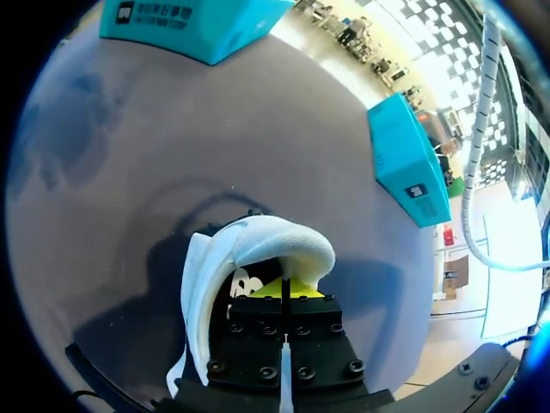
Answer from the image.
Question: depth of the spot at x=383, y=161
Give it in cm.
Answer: 38.0

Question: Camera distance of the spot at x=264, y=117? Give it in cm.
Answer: 23.8

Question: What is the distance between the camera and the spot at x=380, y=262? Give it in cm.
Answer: 32.2

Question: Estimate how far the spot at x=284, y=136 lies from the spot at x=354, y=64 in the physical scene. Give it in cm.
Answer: 620.1

